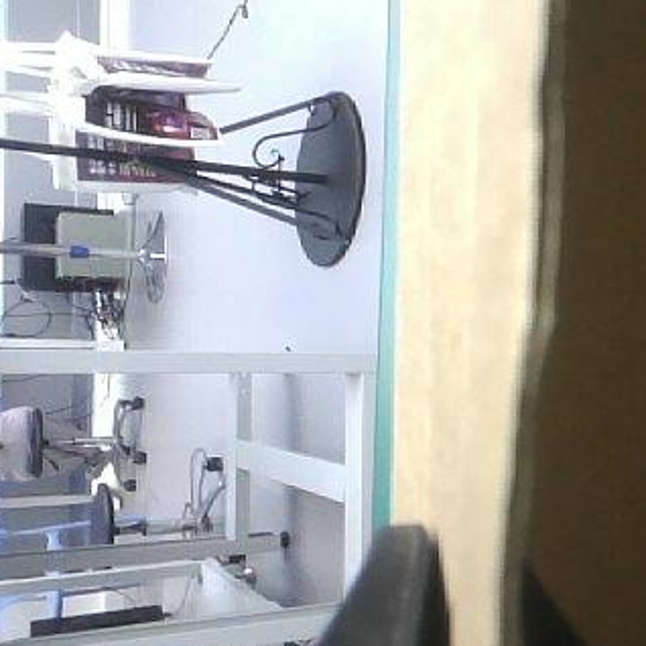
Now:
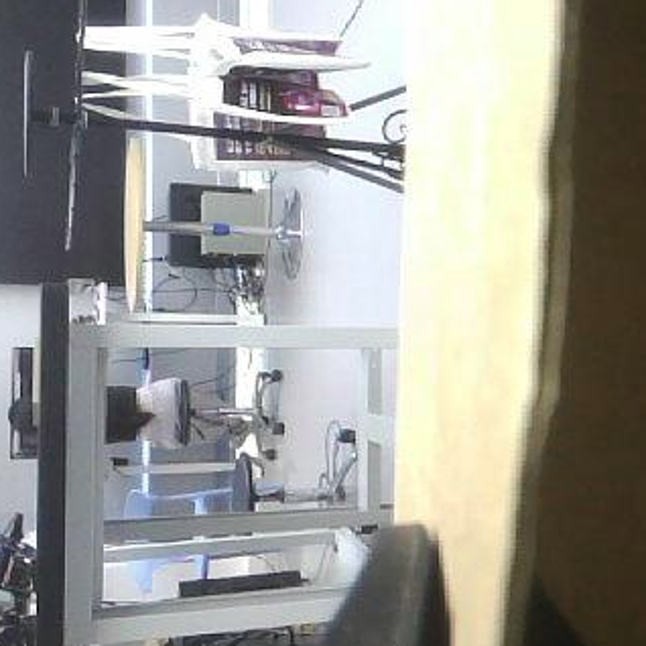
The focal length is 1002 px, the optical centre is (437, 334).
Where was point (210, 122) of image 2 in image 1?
[71, 142]
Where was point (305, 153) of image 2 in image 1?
[173, 175]
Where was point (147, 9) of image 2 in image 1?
out of view
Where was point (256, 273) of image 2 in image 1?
[117, 297]
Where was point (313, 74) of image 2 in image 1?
[181, 96]
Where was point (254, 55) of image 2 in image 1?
[120, 75]
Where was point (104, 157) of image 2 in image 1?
out of view
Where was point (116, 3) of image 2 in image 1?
out of view
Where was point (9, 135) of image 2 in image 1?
out of view
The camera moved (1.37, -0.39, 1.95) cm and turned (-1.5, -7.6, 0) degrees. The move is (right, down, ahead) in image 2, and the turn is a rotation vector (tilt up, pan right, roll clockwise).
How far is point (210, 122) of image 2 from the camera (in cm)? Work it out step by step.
In image 1: (71, 142)
Lens distortion: small
Without the rotation = (71, 142) rotated by (1.5, 7.6, 0) degrees = (214, 123)
Parallax in x = 214 − 210 = 4 px, too small to triangulate
Estimated depth ≈ 285.0 cm
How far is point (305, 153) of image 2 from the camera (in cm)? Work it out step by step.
In image 1: (173, 175)
Lens distortion: small
Without the rotation = (173, 175) rotated by (1.5, 7.6, 0) degrees = (310, 152)
Parallax in x = 310 − 305 = 5 px, too small to triangulate
Estimated depth ≈ 287.5 cm
